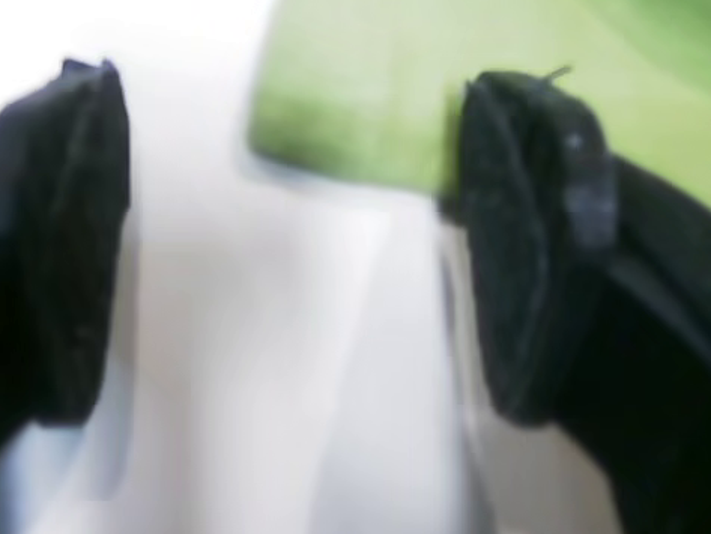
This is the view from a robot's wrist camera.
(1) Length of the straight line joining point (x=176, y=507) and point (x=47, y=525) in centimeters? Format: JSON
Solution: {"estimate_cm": 1.9}
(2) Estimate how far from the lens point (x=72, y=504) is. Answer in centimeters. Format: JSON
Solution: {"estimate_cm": 12.0}
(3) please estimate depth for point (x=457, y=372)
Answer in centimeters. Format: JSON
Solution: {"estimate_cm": 13.2}
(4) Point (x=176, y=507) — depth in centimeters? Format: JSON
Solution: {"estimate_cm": 12.3}
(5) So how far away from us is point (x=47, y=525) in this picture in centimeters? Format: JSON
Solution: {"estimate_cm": 12.0}
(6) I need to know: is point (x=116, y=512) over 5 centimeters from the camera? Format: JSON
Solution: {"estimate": true}
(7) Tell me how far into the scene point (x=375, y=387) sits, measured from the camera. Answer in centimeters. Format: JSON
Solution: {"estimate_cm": 13.0}
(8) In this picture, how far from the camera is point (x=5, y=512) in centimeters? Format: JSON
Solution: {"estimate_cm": 11.9}
